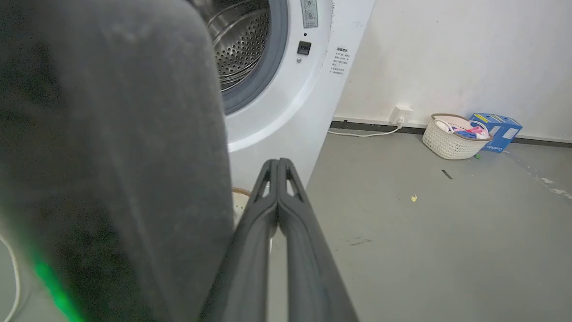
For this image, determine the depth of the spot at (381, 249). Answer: 70.4 centimeters.
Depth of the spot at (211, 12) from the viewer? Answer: 65.2 centimeters.
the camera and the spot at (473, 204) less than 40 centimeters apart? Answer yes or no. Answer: No.
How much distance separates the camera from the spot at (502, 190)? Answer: 106.4 centimeters.
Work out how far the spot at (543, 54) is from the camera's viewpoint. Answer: 113.6 centimeters.
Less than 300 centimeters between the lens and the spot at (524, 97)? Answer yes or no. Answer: Yes.
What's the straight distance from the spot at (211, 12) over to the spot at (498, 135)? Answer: 157.1 centimeters.
